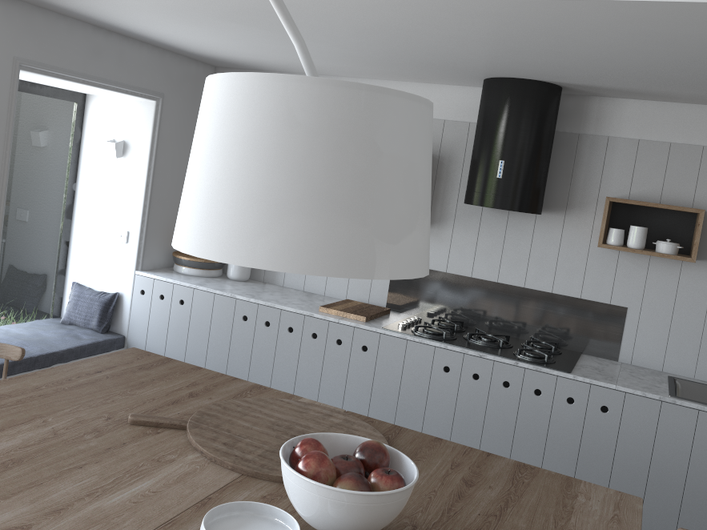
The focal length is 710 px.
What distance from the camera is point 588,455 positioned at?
11.3 feet

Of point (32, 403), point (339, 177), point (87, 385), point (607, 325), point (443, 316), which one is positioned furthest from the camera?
point (443, 316)

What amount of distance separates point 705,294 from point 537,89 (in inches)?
53.7

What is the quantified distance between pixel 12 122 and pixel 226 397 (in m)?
1.95

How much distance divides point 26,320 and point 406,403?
2.50 m

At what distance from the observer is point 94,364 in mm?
2512

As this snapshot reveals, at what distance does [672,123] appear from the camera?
3733 millimetres

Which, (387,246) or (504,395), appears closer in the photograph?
(387,246)

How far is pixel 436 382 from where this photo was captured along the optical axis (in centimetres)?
372

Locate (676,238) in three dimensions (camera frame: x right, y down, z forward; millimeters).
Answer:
(1676, -142, 3753)

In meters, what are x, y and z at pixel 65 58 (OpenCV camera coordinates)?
(-1.51, -1.08, 3.59)

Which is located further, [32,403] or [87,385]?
[87,385]

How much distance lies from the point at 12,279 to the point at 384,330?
7.68 ft

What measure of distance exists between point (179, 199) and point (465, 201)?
198cm

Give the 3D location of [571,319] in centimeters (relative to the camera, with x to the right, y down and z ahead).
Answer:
(120, 30, 398)

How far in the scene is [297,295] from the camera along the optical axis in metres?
4.46

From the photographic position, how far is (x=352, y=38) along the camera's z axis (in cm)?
314

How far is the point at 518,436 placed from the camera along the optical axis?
3570 mm

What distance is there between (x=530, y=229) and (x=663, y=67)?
1325 mm

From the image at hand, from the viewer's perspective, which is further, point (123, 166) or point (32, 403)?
point (123, 166)

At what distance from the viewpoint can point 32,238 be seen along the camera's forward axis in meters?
4.38

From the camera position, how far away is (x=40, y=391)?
2.17 meters

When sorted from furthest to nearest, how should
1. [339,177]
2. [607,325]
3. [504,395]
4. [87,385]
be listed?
[607,325]
[504,395]
[87,385]
[339,177]
